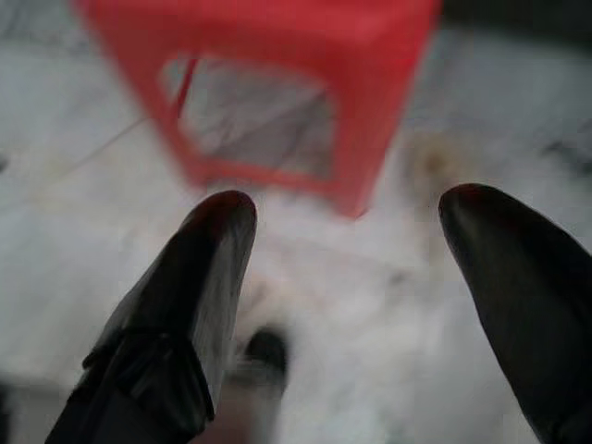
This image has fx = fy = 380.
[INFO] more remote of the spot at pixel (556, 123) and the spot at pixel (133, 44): The spot at pixel (556, 123).
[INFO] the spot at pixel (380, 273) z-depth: 657 mm.
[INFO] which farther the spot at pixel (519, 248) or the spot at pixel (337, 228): The spot at pixel (337, 228).
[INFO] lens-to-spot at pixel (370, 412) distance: 629 mm.
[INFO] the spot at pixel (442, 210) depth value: 107 mm.
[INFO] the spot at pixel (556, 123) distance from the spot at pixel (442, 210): 961 mm.
